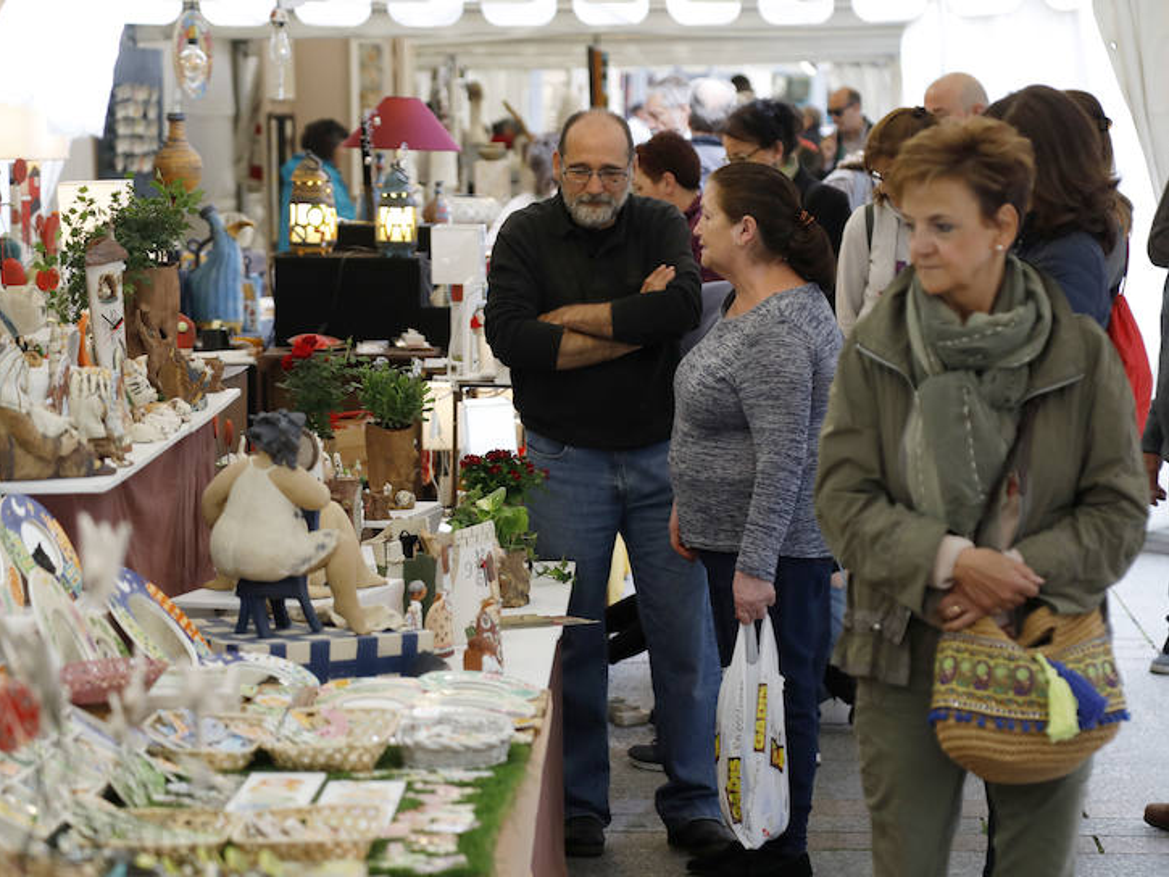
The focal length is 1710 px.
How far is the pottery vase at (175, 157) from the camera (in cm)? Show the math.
Edge pixels: (182, 113), (183, 188)
Actual span ≈ 31.5 cm
Span in pixels = sqrt((183 - 182)^2 + (188 - 113)^2) = 75 px
Distance = focal length * actual span / span in pixels = 1710 * 31.5 / 75 = 718.2 cm
